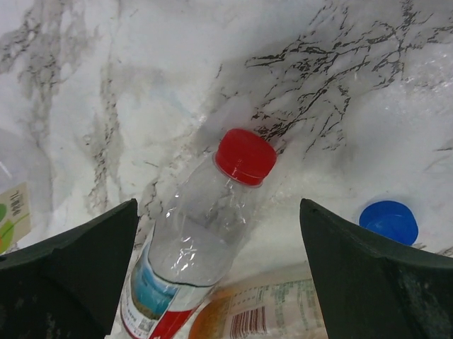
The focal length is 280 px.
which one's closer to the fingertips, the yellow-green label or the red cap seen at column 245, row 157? red cap
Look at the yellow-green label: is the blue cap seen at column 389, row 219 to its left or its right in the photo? right
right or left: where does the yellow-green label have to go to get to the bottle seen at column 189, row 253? right
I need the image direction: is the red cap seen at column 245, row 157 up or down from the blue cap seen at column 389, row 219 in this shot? up
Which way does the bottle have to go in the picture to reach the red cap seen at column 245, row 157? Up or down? up
